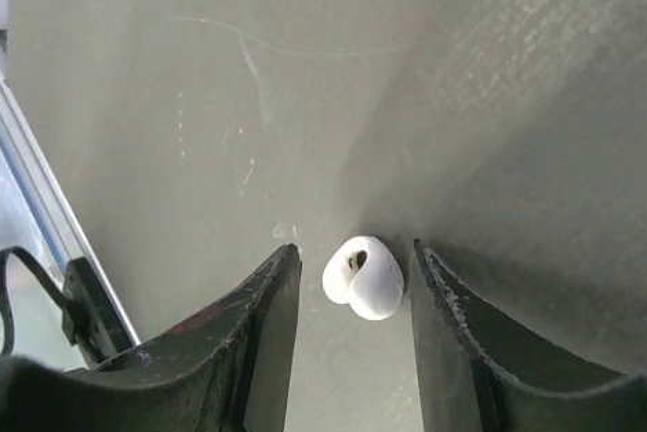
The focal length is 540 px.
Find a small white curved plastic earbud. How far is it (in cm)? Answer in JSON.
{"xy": [362, 276], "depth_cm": 15.5}
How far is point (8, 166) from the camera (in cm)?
44.6
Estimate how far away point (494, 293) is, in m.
0.137
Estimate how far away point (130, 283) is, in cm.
31.7
